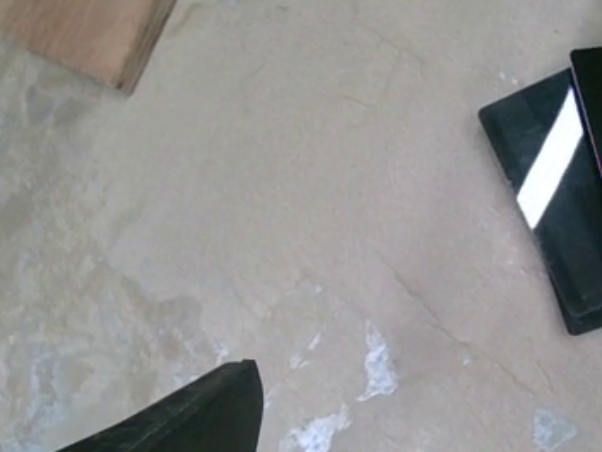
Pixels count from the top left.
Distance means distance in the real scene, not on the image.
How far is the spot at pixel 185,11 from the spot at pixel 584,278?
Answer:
19.4 centimeters
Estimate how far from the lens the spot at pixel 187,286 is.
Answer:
31.1 centimeters
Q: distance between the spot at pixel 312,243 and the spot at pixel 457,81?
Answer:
8.6 centimeters
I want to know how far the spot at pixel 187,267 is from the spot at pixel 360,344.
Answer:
7.6 centimeters
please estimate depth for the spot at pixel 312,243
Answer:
29.8 centimeters
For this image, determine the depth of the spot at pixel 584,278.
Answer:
25.3 centimeters
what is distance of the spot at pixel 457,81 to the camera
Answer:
28.7 centimeters
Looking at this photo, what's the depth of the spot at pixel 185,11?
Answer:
32.3 centimeters
